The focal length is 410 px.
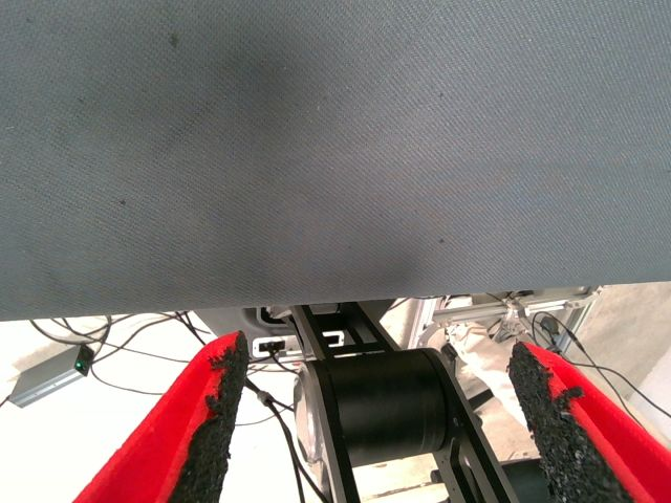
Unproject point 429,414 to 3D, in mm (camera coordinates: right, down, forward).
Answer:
(94, 172, 439)

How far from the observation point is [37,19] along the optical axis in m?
0.088

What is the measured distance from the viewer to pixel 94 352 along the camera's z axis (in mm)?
1165

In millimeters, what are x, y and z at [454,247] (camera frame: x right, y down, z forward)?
(42, -3, 154)

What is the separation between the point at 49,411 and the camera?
1.214 meters

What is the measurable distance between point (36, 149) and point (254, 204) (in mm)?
56

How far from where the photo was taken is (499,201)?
0.148 m

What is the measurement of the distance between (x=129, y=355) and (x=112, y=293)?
1.246 meters

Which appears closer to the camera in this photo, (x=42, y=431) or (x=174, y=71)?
(x=174, y=71)

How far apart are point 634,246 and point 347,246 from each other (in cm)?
13.4

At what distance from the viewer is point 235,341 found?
0.096 metres

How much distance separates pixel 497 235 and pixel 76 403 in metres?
1.452

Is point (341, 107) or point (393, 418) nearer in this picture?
point (341, 107)

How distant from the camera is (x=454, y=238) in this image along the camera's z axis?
0.151 meters

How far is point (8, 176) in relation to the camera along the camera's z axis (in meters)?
0.103

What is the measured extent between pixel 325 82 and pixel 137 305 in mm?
91

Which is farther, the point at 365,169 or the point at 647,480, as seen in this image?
the point at 365,169

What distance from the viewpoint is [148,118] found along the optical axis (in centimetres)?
10.4

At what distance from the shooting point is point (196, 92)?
10.4cm

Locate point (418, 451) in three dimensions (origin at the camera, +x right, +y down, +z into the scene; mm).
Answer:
(84, 217, 449)

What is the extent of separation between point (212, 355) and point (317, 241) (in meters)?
0.060

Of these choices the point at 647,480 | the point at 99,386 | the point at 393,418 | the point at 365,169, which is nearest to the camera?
the point at 647,480

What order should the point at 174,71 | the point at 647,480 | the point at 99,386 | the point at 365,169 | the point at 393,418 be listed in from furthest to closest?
the point at 99,386 → the point at 393,418 → the point at 365,169 → the point at 174,71 → the point at 647,480
